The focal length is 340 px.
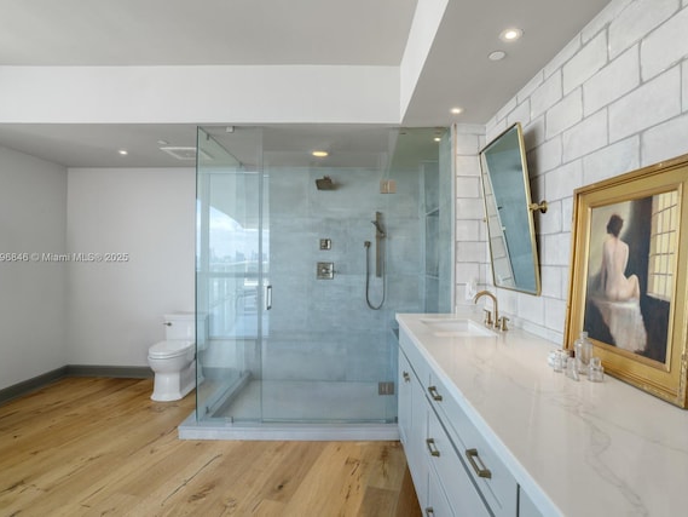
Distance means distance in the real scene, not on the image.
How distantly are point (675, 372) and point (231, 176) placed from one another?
2.86m

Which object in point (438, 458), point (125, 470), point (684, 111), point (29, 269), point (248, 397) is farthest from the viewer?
point (29, 269)

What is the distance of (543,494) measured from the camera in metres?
0.56

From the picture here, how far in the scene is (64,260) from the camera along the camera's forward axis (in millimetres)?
3815

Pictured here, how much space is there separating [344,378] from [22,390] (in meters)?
3.06

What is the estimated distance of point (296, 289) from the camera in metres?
2.97

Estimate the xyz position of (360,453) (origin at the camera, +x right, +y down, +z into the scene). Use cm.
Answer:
(12, 132, 233)

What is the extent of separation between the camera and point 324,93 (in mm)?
2481

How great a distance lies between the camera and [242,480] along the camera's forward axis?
2.08 meters

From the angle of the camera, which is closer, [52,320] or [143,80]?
[143,80]

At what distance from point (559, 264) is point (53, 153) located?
422 centimetres

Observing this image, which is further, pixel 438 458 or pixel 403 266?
pixel 403 266

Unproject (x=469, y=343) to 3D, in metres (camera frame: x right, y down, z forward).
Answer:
(0.59, 0.39, 1.57)

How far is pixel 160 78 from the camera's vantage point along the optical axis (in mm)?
2571

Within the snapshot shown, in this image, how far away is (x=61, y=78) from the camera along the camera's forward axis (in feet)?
8.57

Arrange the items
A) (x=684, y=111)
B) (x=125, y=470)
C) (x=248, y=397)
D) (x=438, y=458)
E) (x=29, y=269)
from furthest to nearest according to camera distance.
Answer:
1. (x=29, y=269)
2. (x=248, y=397)
3. (x=125, y=470)
4. (x=438, y=458)
5. (x=684, y=111)

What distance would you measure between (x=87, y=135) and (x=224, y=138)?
3.59ft

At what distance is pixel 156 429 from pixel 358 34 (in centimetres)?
315

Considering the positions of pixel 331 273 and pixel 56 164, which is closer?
pixel 331 273

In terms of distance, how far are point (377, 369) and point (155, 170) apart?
10.2ft

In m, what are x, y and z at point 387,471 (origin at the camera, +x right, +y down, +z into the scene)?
(0.28, 1.32, 2.12)

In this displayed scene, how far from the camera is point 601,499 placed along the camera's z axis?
1.75ft

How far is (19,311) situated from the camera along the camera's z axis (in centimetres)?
339
